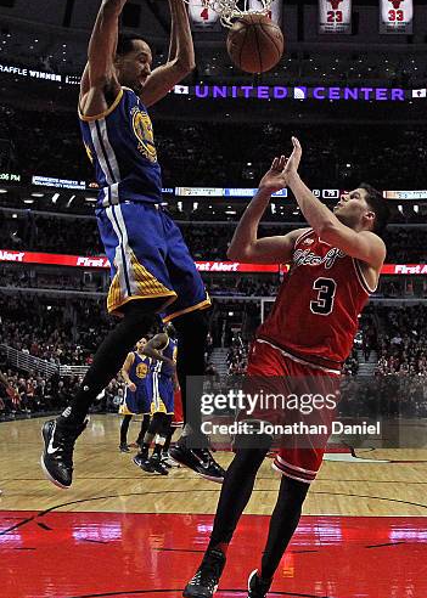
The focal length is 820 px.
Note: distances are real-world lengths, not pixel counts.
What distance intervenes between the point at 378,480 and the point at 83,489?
3.70 meters

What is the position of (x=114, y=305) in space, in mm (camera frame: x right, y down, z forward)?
(-446, 30, 3699)

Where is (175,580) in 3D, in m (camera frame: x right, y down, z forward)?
(-0.24, 1.78, 5.20)

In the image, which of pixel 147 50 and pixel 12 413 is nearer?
pixel 147 50

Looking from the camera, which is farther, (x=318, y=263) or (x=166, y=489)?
(x=166, y=489)

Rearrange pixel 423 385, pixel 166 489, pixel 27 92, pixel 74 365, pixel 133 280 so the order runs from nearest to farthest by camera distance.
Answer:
1. pixel 133 280
2. pixel 166 489
3. pixel 423 385
4. pixel 74 365
5. pixel 27 92

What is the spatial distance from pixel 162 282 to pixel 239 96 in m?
33.4

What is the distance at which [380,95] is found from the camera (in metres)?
36.0

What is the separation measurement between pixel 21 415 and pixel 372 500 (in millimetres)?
14527

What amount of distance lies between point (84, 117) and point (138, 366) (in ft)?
29.0

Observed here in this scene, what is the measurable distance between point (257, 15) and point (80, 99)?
4.61 feet

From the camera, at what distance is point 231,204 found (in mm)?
36938

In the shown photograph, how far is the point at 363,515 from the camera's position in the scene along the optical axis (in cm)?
771

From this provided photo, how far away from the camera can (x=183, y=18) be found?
4.33 meters

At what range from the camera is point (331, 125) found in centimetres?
3859

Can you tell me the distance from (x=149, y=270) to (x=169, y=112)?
33.9 metres

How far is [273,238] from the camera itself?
4476 millimetres

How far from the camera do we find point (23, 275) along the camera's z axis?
3521 centimetres

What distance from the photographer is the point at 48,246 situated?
34.0 m

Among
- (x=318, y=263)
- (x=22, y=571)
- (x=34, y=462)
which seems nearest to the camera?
(x=318, y=263)

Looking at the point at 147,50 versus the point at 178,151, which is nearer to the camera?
the point at 147,50

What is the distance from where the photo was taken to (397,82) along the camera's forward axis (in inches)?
1443

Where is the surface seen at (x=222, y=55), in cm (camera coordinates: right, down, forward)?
(37, -1060, 3530)
